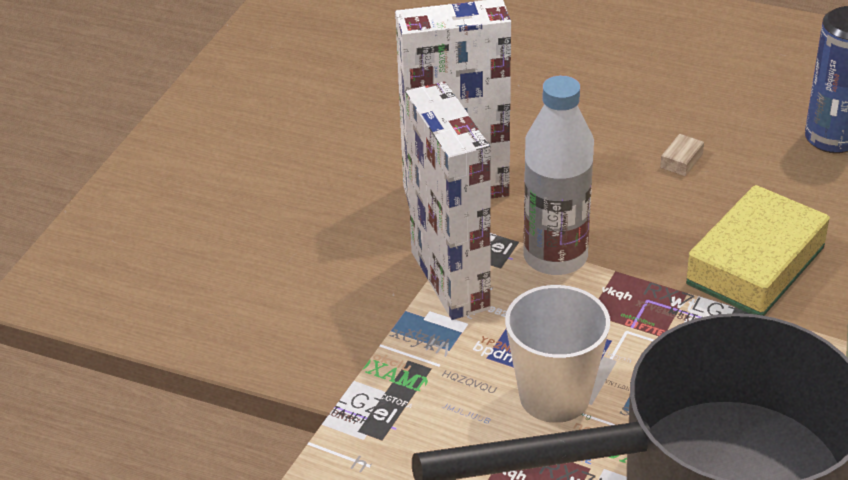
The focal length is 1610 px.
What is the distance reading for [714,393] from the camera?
126.2 cm

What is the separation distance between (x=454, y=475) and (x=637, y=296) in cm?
34.9

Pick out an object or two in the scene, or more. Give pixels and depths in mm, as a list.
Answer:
- cup [556, 333]: 1279 mm
- block [682, 154]: 1489 mm

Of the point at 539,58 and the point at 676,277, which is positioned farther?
the point at 539,58

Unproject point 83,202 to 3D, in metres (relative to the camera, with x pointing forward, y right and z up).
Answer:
(1.485, -0.314, 0.035)

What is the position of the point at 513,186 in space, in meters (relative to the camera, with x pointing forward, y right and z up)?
(1.486, 0.083, 0.049)

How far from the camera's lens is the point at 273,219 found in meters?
1.459

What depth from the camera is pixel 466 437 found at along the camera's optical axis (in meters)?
1.253

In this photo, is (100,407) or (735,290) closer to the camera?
(735,290)

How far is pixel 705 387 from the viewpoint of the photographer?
49.48 inches

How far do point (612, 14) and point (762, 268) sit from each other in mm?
453

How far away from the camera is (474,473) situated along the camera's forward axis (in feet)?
3.560

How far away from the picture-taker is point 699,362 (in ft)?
4.060

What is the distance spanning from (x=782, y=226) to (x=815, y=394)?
0.202 m

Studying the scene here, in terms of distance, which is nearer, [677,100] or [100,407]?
[677,100]

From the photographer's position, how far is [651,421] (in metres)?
1.246

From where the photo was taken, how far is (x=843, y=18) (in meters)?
1.440

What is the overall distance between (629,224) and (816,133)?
21.0 centimetres
